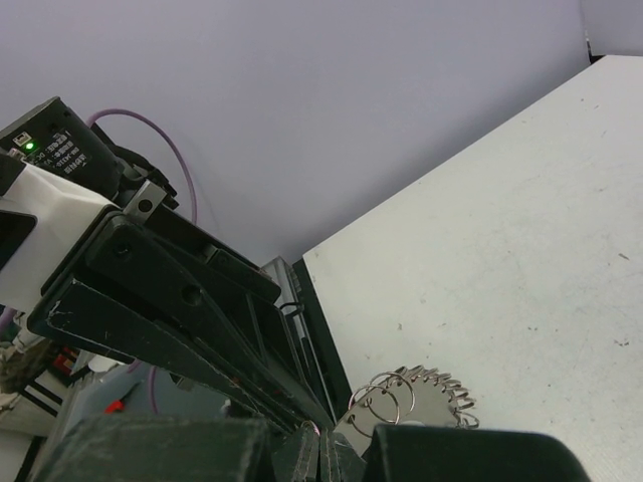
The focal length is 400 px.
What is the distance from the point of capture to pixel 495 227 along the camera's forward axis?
55.7cm

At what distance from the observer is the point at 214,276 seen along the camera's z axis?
18.9 cm

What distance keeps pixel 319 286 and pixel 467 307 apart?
10.45 inches

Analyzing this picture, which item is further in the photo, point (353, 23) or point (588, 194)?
point (353, 23)

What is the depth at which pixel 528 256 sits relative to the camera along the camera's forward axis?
1.604 ft

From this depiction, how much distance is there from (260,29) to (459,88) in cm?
38.3

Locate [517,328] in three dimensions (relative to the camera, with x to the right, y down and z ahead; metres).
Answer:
(0.215, 0.097, 0.426)

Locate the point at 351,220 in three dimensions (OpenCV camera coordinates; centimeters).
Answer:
(6.5, -4.0, 82.0)

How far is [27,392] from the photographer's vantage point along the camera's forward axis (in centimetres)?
167.1

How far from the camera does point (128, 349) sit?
15.4 centimetres

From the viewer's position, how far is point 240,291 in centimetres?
19.8

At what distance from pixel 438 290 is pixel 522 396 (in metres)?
0.178

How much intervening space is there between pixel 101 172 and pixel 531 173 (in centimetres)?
58.9

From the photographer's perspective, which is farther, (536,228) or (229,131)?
(229,131)

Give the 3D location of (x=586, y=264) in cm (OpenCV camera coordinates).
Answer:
(29.8, 2.8, 43.8)

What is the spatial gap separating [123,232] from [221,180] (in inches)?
23.18

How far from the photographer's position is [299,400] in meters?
0.155

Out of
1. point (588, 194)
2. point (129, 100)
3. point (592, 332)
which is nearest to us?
point (592, 332)

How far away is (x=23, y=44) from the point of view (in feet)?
1.831

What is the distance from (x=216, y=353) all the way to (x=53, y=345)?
1784 millimetres

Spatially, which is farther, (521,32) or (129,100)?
(521,32)

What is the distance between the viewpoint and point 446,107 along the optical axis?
2.486 ft

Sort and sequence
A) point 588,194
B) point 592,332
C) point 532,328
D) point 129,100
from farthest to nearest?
point 129,100 > point 588,194 > point 532,328 > point 592,332
